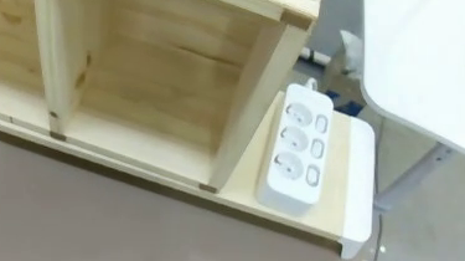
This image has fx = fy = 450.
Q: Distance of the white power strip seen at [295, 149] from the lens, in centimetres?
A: around 54.1 centimetres
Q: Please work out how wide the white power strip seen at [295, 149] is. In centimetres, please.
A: around 6.8 centimetres
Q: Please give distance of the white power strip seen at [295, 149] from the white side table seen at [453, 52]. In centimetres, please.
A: around 67.6 centimetres
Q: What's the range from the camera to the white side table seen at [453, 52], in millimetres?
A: around 907 millimetres
